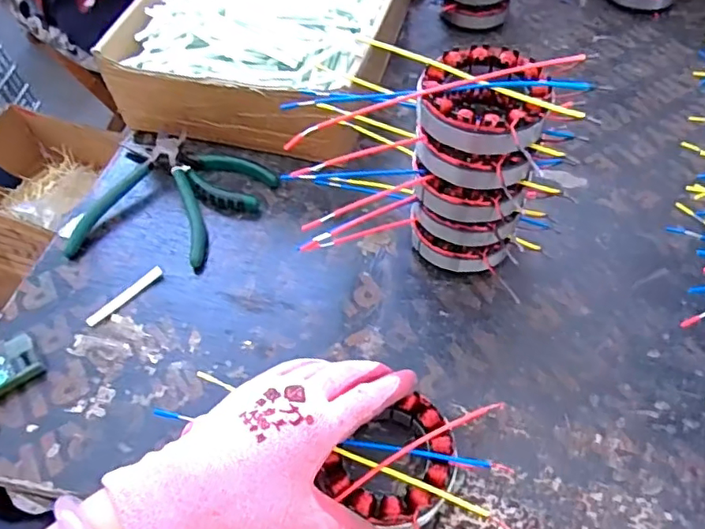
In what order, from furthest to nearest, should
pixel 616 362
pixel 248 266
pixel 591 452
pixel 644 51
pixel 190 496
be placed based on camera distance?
pixel 644 51 > pixel 248 266 > pixel 616 362 > pixel 591 452 > pixel 190 496

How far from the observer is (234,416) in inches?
12.57

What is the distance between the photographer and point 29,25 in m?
1.005

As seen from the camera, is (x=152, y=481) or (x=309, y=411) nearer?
(x=152, y=481)

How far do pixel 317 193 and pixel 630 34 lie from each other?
0.459 meters

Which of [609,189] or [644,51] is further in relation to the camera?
[644,51]

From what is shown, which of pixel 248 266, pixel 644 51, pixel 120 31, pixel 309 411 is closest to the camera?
pixel 309 411

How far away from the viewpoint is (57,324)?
0.452 m

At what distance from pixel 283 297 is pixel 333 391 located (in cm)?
14.1

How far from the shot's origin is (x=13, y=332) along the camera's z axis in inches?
17.53

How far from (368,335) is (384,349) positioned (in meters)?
0.017

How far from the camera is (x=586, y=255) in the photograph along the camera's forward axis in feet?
1.567

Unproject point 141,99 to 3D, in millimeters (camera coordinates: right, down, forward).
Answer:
(-196, -154, 532)

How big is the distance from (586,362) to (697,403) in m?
0.078

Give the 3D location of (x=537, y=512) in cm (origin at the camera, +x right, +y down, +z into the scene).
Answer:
(11.7, 15.6, 36.1)

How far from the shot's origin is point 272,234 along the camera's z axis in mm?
502

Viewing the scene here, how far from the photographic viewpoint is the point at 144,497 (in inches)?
11.08

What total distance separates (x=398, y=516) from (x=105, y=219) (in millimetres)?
352

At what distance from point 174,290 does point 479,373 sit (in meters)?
0.249

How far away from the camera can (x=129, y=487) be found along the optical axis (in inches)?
11.22

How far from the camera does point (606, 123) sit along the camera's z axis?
1.925 feet

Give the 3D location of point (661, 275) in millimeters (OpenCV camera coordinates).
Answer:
(257, 9, 466)
